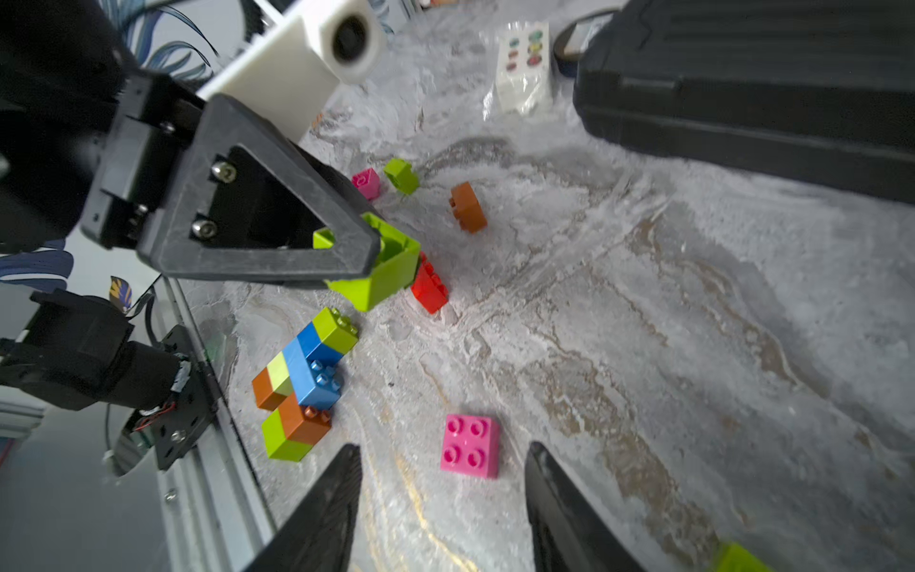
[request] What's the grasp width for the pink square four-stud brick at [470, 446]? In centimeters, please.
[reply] about 4 centimeters
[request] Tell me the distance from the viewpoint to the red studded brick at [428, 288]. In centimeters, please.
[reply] about 27 centimeters
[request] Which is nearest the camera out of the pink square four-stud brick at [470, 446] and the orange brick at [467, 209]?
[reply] the pink square four-stud brick
